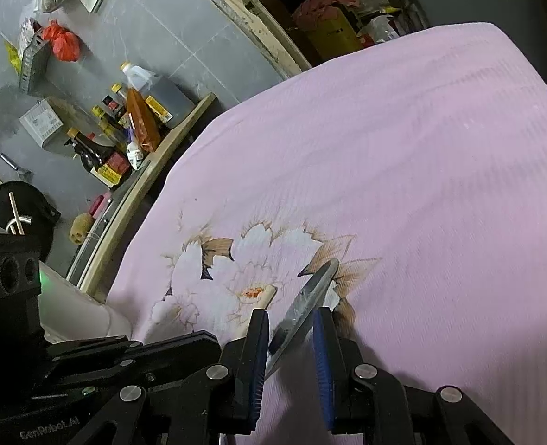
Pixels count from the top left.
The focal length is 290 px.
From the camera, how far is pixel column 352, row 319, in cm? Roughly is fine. It's about 11 cm away.
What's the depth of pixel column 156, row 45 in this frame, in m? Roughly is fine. About 0.62 m.
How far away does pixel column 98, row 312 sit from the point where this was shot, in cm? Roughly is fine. Around 22 cm.
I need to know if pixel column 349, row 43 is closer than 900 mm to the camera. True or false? False.
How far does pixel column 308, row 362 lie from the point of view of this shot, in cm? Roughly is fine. I'd say 11 cm.
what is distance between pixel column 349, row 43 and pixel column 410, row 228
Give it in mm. Straight line: 1454 mm.
